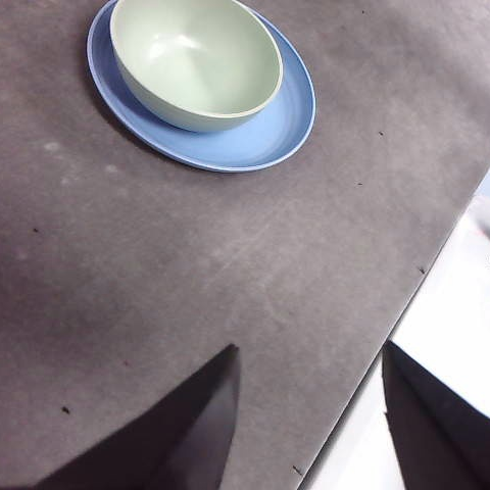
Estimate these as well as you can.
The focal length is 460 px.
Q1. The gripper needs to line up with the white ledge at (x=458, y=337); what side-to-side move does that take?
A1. 13.9 cm right

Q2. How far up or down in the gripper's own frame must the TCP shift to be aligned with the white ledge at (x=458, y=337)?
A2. 16.9 cm down

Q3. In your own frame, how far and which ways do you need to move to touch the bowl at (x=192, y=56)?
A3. 11.4 cm left, 8.4 cm up, 36.7 cm forward

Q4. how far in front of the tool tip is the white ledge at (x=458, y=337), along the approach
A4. 28.3 cm

